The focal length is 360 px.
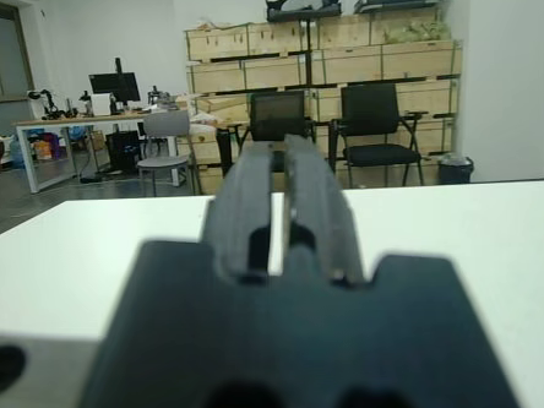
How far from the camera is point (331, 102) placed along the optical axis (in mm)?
2469

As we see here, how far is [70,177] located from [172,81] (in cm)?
151.1

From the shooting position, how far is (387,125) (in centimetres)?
238.8

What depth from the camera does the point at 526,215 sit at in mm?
480

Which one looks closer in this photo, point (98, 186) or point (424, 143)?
point (424, 143)

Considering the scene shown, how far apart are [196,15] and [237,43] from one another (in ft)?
1.446

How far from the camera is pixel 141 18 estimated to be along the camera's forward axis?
3849mm

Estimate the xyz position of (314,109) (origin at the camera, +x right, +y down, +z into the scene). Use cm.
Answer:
(29.6, -66.1, 249.1)

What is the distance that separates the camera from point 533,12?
1.992 metres

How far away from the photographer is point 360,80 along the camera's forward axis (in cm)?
241.9

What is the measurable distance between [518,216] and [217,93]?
7.586 feet

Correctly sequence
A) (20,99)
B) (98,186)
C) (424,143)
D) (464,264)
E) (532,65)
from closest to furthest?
1. (464,264)
2. (532,65)
3. (424,143)
4. (98,186)
5. (20,99)

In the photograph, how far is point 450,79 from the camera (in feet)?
7.749

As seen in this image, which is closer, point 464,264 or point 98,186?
point 464,264

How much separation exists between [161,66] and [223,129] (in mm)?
2132

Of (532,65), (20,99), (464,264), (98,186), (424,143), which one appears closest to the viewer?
(464,264)

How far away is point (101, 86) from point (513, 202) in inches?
131.77

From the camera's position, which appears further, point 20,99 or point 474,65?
point 20,99

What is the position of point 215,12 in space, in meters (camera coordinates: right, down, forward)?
(-0.416, -1.395, 2.553)

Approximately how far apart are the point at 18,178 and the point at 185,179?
2044 millimetres

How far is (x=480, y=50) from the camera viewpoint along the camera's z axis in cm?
210.4

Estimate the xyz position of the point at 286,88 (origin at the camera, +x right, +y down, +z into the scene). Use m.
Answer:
(0.098, -0.804, 2.473)

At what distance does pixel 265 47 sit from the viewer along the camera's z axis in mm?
2422
